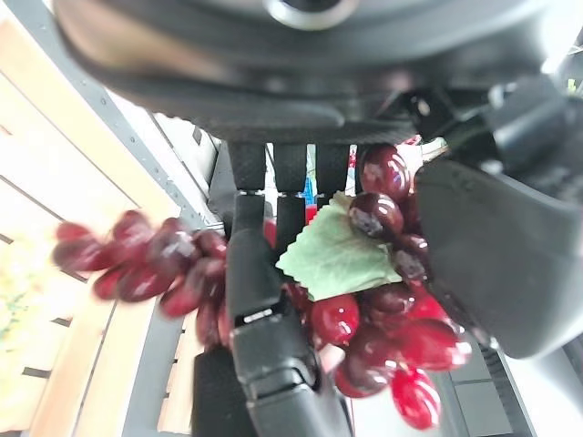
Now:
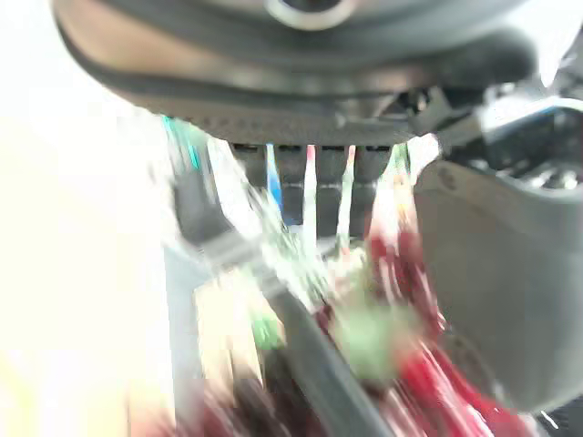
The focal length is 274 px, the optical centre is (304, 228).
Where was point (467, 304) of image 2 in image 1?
on the gripper
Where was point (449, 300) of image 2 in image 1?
on the gripper
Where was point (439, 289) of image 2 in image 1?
on the gripper
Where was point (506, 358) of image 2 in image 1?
on the gripper
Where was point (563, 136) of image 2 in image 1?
on the gripper
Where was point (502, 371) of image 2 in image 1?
on the gripper
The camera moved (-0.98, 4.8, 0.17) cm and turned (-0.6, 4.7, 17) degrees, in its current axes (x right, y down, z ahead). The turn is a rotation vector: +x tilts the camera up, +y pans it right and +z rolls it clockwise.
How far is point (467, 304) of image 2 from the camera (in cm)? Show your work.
Match in image 1: it moves with the camera, so can't triangulate
Depth ≈ 7.1 cm
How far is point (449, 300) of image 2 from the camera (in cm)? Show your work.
Match in image 1: it moves with the camera, so can't triangulate
Depth ≈ 7.7 cm
